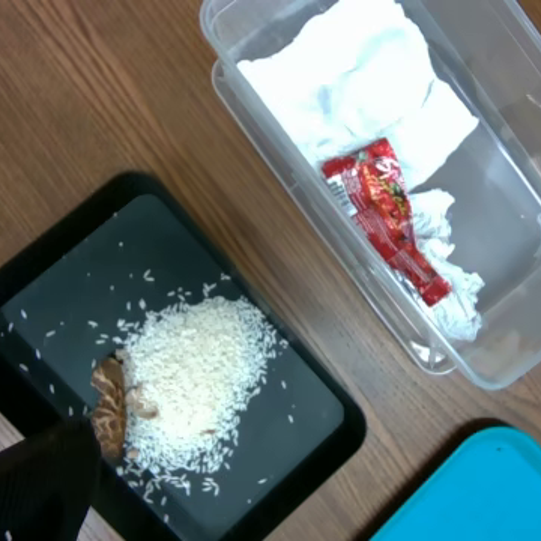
How far apart sideways are the gripper tips and the black tray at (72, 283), and in what direction? A rough figure will do.
I'd say 203mm left.
The gripper needs to line up with the red wrapper; what side-to-side move does that take? A rough figure will do.
Approximately 22mm right.
